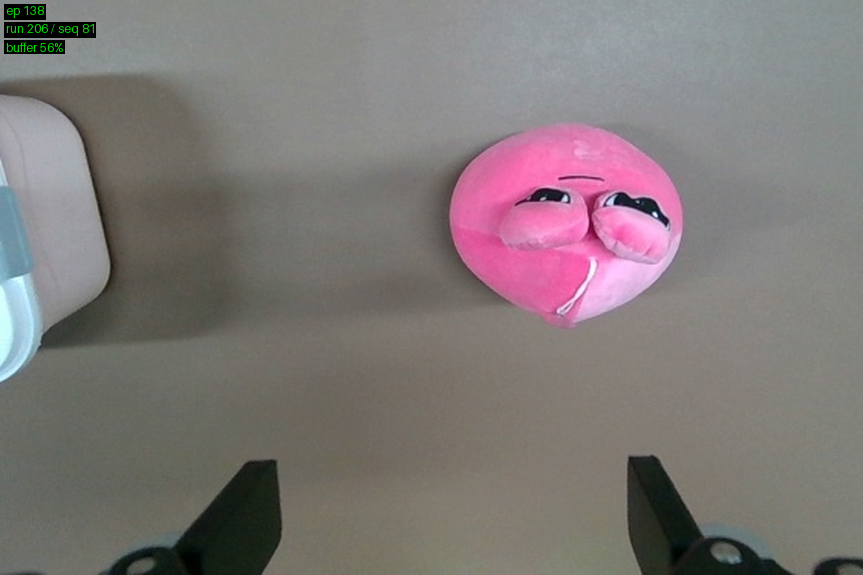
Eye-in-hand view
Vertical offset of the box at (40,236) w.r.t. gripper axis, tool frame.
1.6 inches up
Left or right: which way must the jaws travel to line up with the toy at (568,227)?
Right
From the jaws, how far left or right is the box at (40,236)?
13.1 inches to the left
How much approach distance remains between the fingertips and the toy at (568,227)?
8.3 inches
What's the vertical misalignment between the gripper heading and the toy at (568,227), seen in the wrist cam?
2.0 inches up
